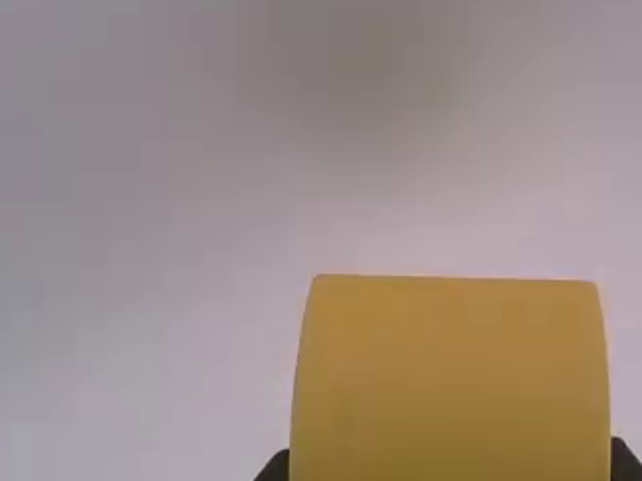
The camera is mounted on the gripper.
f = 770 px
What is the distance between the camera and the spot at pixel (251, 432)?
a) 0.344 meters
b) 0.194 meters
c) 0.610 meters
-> b
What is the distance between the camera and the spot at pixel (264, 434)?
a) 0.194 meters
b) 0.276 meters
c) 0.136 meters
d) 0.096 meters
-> a
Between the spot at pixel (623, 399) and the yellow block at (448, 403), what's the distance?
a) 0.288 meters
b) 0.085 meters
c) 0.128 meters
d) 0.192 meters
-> c
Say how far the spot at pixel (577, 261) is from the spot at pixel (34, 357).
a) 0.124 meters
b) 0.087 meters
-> a
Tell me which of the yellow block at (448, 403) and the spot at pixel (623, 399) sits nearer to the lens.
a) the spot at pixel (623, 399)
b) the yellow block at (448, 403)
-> b
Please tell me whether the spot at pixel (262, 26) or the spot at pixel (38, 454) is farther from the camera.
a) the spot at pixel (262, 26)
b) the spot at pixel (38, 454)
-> b
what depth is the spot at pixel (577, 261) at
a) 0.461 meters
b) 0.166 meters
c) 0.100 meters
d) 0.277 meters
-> b
